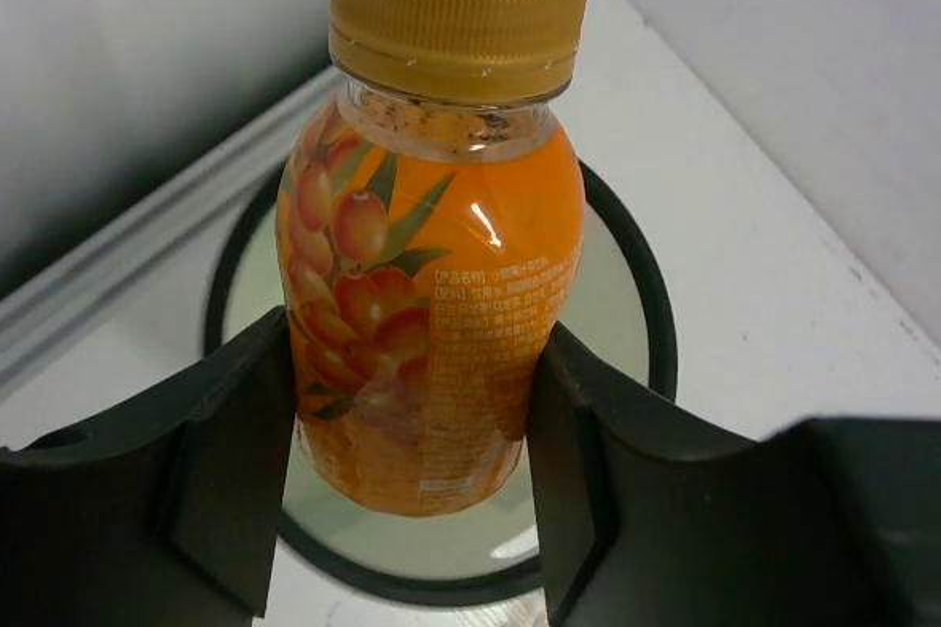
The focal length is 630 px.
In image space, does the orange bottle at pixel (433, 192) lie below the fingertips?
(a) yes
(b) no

(b)

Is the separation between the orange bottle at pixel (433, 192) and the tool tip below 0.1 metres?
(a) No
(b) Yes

(b)

